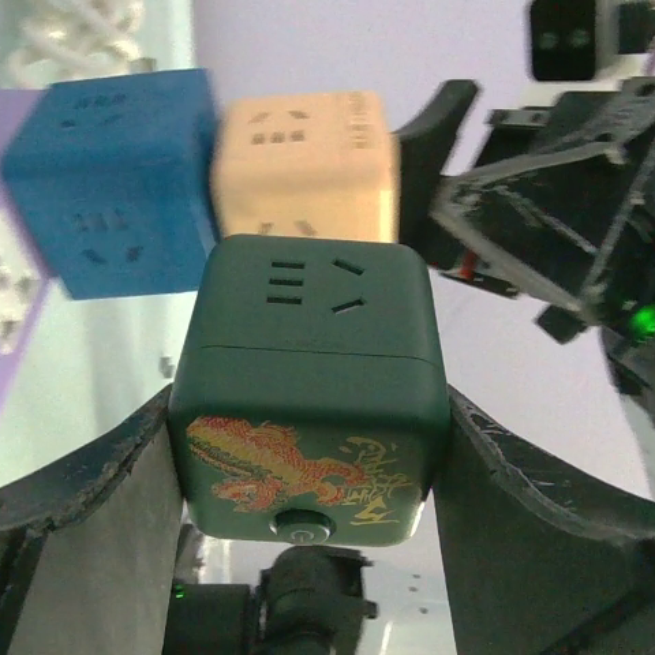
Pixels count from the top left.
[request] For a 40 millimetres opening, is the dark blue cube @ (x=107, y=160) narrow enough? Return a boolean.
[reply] False
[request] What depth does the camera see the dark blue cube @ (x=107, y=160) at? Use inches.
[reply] 6.9 inches
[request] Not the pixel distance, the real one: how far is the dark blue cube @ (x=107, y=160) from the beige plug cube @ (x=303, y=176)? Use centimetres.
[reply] 5.9 centimetres
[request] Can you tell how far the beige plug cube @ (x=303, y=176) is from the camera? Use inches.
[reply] 7.2 inches
